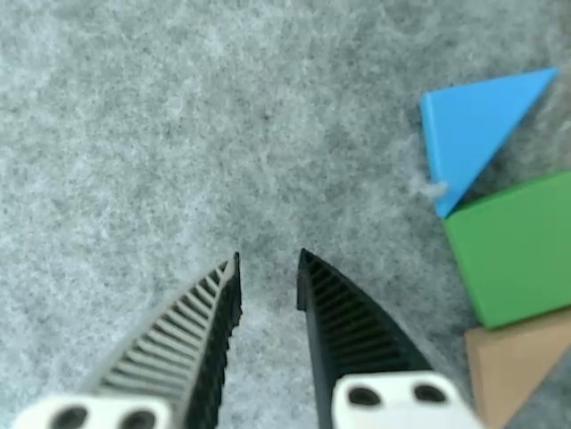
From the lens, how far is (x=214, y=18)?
0.117 metres

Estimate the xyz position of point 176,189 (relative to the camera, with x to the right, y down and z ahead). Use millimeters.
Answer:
(-34, -8, 126)

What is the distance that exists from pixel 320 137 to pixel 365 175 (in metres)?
0.018

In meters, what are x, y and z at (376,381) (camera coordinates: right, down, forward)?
(0.017, 0.030, 0.075)

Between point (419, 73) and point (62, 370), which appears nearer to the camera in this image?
point (419, 73)

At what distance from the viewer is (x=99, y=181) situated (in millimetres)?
128

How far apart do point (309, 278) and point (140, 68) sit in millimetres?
79

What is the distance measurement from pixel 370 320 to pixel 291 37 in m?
0.080

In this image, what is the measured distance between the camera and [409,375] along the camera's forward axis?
7.6cm

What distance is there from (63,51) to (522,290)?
0.494 feet

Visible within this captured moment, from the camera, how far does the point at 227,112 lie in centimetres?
12.1

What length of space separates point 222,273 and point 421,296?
0.062 metres

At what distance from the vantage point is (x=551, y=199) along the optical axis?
10.8cm

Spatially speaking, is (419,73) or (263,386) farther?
(263,386)

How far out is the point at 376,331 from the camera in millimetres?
92

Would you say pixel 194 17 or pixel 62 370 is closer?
pixel 194 17

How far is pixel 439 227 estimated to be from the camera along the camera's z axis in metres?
0.121

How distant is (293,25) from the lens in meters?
0.115

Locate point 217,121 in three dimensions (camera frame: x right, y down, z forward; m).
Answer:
(-0.020, -0.029, 0.122)

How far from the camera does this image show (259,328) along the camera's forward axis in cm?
13.2

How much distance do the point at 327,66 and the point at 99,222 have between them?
8.6cm
